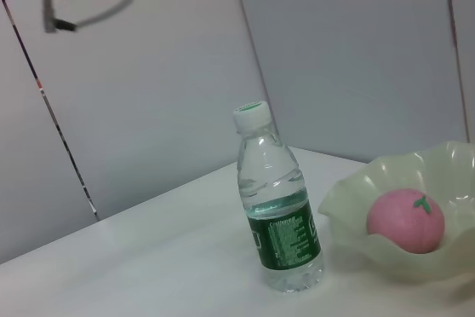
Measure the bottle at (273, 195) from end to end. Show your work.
True size ≈ 17.7 cm
Opposite edges: (247, 105), (302, 289)
Size in pixels = sqrt((302 - 247)^2 + (289 - 105)^2) = 192 px
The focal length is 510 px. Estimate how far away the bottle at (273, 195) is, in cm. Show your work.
Distance = focal length * true size / size in pixels = 510 * 17.7 / 192 = 47.0 cm
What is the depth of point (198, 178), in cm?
89.3
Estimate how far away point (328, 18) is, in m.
0.686
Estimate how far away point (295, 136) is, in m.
0.881
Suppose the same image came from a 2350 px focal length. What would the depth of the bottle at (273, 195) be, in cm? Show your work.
Distance = focal length * true size / size in pixels = 2350 * 17.7 / 192 = 216.6 cm
